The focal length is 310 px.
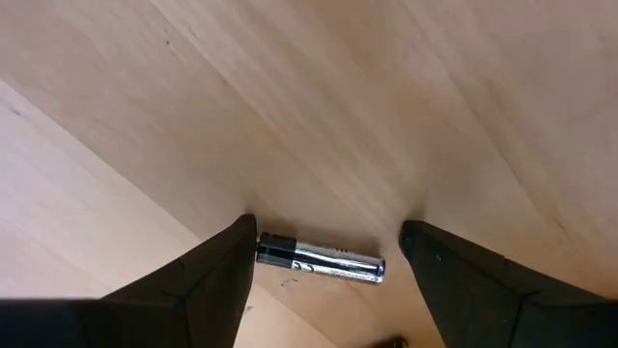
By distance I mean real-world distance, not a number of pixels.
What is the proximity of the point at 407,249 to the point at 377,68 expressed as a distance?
59 mm

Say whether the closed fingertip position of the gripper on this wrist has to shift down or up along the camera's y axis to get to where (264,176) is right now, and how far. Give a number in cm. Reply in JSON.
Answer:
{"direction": "up", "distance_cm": 1.9}

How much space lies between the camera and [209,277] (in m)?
0.07

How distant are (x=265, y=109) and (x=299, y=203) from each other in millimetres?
30

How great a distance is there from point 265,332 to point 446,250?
0.08 meters

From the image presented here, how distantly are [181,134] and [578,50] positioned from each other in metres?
0.10

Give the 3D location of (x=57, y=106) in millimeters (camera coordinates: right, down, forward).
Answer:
(-66, -18, 80)

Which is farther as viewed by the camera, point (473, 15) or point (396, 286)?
point (396, 286)

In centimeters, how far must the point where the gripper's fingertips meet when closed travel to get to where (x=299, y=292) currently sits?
2.7

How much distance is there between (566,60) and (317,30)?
0.200 feet

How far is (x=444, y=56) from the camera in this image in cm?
7.5

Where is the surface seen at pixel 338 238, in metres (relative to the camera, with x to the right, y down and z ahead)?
(0.009, 0.020, 0.101)

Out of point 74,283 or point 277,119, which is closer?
point 277,119

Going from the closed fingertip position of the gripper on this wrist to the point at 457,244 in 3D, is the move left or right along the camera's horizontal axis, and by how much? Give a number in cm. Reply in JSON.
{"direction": "right", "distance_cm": 2.8}

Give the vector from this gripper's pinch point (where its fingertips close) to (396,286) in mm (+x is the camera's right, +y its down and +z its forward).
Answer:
(20, 20, 2)

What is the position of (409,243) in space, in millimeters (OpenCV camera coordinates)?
(32, 21, 101)

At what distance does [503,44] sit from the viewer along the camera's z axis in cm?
7.4

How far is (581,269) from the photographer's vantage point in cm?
10.8

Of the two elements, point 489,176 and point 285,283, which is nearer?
point 489,176

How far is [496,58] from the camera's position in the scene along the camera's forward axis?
75mm

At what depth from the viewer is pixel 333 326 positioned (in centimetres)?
12.1

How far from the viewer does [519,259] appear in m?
0.10

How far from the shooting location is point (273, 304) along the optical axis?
11.5cm

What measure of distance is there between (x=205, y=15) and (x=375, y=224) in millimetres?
74

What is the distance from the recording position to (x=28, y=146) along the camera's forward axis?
0.09m
